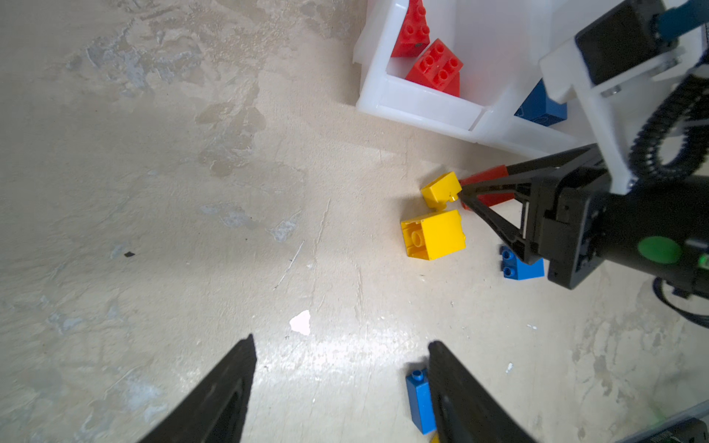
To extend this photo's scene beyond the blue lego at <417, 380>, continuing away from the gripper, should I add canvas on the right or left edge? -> Right
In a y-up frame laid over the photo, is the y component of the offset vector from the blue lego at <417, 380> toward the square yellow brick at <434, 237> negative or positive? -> Positive
